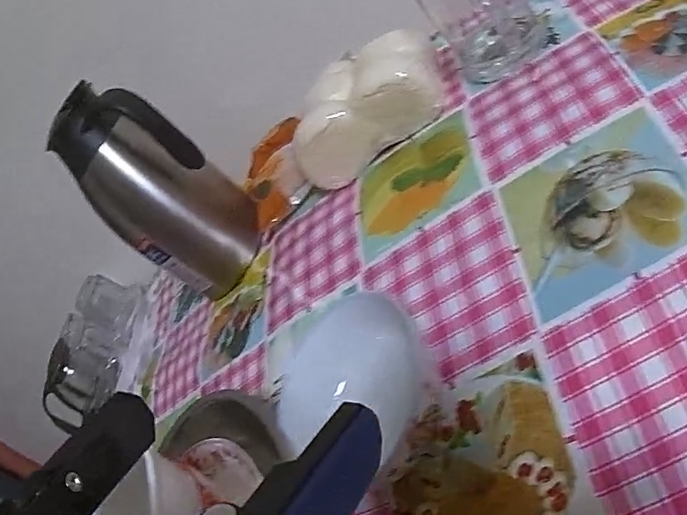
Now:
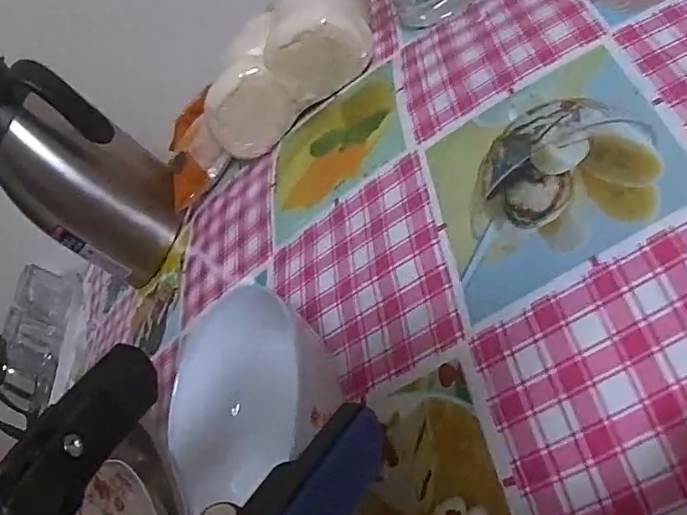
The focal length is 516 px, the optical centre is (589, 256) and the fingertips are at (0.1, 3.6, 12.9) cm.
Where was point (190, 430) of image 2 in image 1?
[299, 407]
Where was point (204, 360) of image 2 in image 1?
[314, 349]
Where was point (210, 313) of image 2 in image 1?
[307, 317]
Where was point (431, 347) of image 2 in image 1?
[510, 341]
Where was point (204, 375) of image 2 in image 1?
[314, 363]
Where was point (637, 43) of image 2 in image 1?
[668, 106]
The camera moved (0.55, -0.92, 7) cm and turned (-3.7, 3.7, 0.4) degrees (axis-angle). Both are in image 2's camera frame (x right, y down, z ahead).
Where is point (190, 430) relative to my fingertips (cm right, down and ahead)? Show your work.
Same point in image 1: (299, 407)
Lens distortion: too large to triangulate
Depth by eye ≈ 18.4 cm
Right of the camera ≈ -19.4 cm
Down from the camera ≈ 8.5 cm
Offset = (right, down, depth) - fingertips = (-19.4, 8.5, 18.4) - (0.1, 3.6, 12.9) = (-19.5, 4.9, 5.5) cm
Between the fingers? no
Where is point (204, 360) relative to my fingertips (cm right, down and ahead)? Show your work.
Same point in image 1: (314, 349)
Lens distortion: too large to triangulate
Depth by eye ≈ 19.6 cm
Right of the camera ≈ -18.7 cm
Down from the camera ≈ 5.1 cm
Offset = (right, down, depth) - fingertips = (-18.7, 5.1, 19.6) - (0.1, 3.6, 12.9) = (-18.8, 1.5, 6.7) cm
Between the fingers? no
